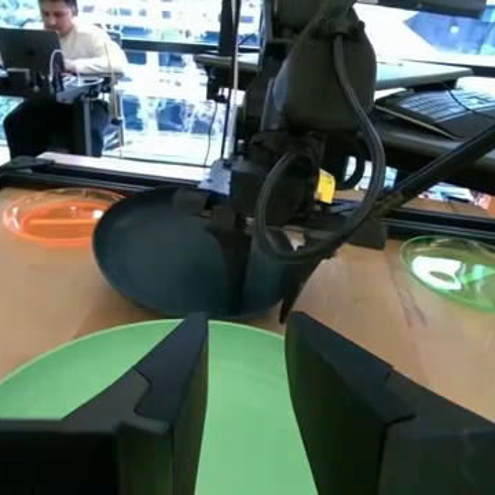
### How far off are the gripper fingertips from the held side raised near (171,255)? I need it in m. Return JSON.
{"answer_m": 0.342}

